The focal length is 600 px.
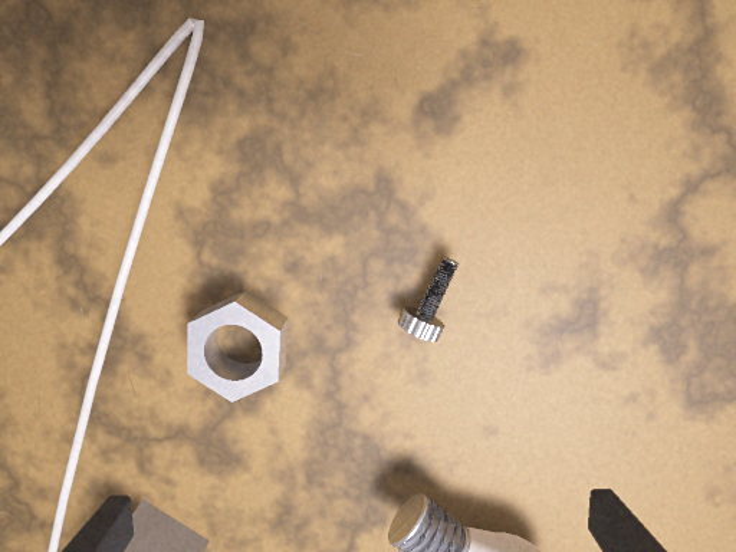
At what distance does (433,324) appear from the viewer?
0.252 meters

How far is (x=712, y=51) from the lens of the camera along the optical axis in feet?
0.784

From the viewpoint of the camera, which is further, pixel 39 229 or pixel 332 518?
pixel 332 518

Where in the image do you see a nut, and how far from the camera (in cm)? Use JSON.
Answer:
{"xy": [220, 364], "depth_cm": 26.4}

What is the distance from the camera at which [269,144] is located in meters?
0.253

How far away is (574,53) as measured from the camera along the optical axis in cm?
24.1

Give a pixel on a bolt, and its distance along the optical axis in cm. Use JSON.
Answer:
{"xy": [426, 314], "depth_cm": 25.4}

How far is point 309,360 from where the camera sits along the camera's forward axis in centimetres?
27.4

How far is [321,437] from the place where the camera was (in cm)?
28.2

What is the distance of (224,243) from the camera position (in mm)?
263

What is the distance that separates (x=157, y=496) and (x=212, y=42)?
21.0cm

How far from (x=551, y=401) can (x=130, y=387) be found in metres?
0.193

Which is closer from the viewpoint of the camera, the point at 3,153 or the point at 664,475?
the point at 3,153

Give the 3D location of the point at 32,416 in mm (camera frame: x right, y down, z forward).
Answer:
(-158, 66, 285)

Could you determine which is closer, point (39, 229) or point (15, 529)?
point (39, 229)

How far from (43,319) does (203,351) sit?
3.22 inches

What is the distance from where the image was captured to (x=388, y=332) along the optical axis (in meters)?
0.269

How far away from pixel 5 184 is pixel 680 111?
285 mm

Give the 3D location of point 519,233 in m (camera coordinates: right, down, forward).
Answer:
(0.065, -0.018, 0.257)
